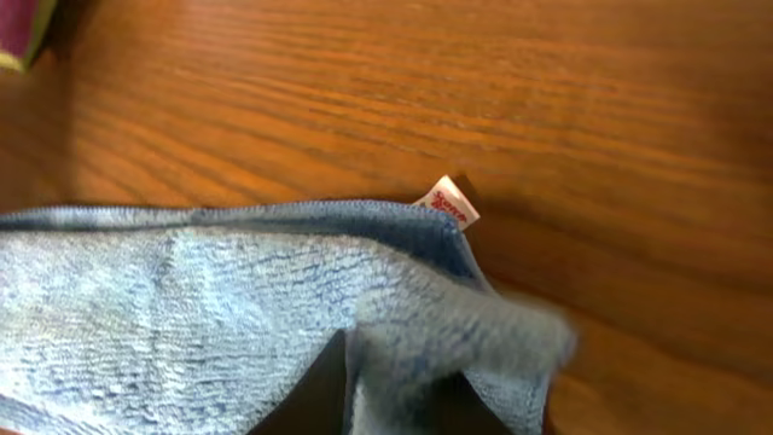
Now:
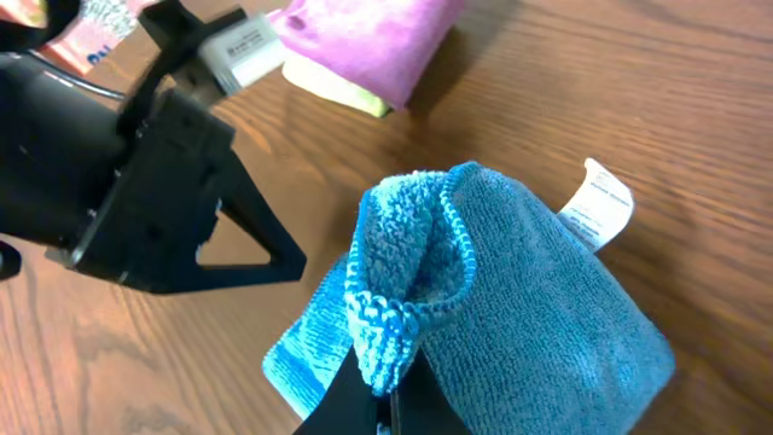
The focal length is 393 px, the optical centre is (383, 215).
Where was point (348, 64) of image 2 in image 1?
out of view
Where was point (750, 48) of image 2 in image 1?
out of view
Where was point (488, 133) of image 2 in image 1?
[125, 65]
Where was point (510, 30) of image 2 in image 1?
out of view
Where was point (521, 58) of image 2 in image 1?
out of view
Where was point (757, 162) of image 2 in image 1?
[344, 35]
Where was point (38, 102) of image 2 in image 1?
out of view
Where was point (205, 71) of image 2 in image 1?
out of view
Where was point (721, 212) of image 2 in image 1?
[313, 100]
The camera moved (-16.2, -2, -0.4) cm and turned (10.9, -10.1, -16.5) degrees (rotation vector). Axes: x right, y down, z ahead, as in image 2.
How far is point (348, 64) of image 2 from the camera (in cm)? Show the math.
Same point in image 1: out of view, so can't triangulate
Depth by eye ≈ 29.7 cm
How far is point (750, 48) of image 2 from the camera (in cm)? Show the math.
Same point in image 1: out of view, so can't triangulate
Depth by eye ≈ 24.0 cm
